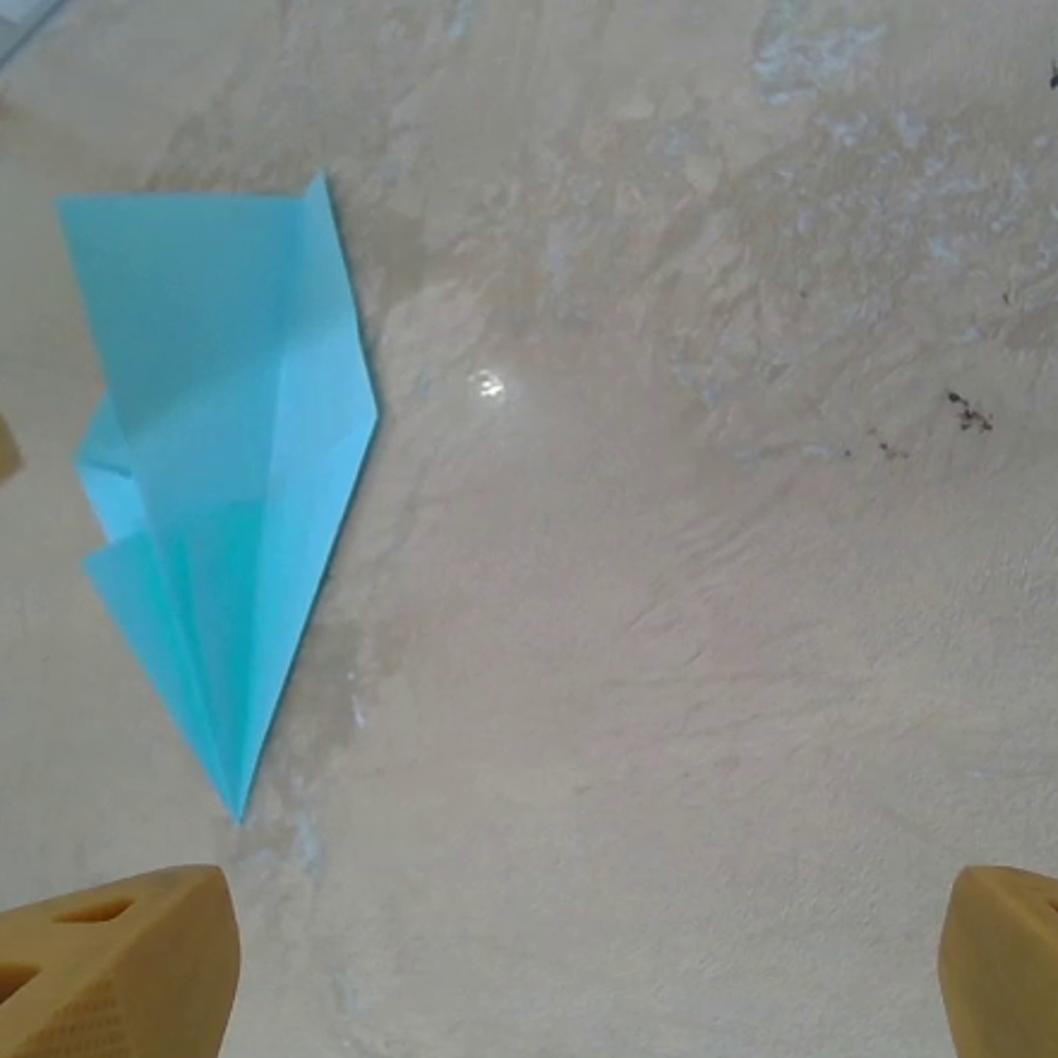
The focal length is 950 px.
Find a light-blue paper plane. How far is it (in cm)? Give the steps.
Pixel: (233, 425)
Edge pixels: (207, 194), (253, 780)
Apparent size = √((253 - 207)² + (780 - 194)²) = 588 px
True size ≈ 19.9 cm
Depth = focal length · true size / apparent size = 950 · 19.9 / 588 = 32.2 cm
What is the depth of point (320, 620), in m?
0.292
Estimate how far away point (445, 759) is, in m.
0.257
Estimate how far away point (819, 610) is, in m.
0.204
